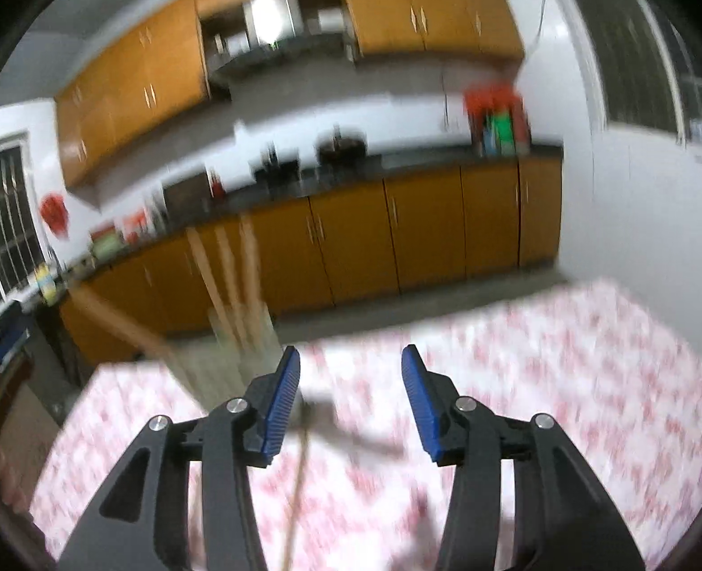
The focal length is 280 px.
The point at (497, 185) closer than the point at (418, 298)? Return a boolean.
true
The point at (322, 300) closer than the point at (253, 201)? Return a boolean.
false
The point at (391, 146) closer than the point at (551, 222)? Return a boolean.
false
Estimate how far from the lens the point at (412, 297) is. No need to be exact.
1.6 m
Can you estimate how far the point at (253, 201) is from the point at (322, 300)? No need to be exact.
0.7 m
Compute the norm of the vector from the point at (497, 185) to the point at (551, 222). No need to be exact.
0.5 m
